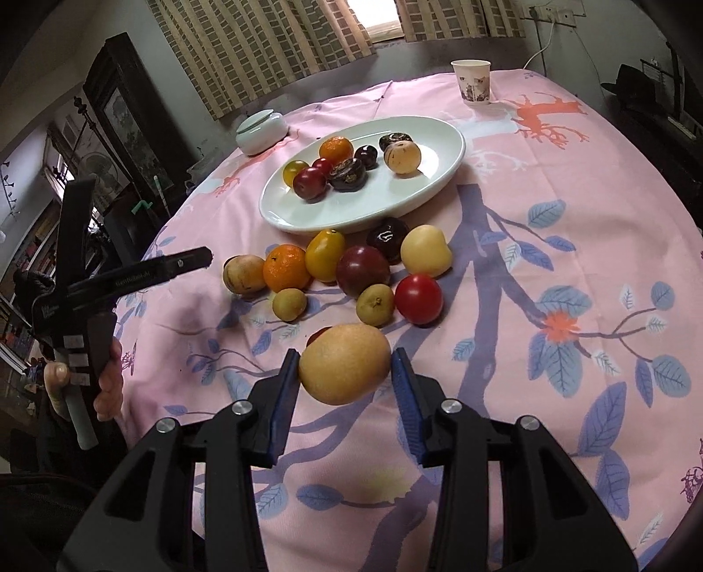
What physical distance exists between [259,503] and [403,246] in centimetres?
20.0

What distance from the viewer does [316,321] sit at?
0.691 ft

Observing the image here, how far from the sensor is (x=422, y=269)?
0.186m

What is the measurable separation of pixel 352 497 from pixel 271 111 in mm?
726

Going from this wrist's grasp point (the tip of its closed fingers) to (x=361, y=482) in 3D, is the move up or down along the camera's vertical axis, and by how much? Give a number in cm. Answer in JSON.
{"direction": "down", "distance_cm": 6.8}

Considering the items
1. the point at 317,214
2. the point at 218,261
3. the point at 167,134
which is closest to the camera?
the point at 317,214

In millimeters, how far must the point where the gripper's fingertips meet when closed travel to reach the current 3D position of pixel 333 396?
28

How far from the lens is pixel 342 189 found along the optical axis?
0.298 meters

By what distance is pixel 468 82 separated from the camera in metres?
0.329

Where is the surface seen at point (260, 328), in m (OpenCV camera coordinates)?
(-0.076, 0.036, 0.224)

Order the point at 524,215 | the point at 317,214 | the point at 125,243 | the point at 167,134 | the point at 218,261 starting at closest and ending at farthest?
the point at 524,215, the point at 317,214, the point at 218,261, the point at 167,134, the point at 125,243

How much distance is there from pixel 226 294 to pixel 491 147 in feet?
1.172

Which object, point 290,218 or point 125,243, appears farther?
point 125,243

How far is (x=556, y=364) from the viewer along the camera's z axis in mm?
119

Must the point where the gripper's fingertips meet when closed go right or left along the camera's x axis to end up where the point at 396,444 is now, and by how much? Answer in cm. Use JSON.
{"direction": "right", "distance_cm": 2.7}

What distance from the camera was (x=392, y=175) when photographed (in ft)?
0.951

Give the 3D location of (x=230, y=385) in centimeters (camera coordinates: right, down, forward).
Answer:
(-9.7, 8.0, 19.8)

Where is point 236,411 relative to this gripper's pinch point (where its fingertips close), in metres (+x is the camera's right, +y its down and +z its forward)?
(-0.036, 0.002, -0.057)

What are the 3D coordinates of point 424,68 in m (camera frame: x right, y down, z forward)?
(0.324, -0.926, 0.830)

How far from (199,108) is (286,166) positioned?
4.842 ft

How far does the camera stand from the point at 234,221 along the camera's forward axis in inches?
15.23

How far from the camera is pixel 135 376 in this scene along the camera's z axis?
0.821 ft

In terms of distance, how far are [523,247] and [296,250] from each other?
0.615ft

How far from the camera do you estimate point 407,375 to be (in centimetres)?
9.4

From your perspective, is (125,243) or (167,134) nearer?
(167,134)

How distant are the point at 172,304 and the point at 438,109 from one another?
535mm
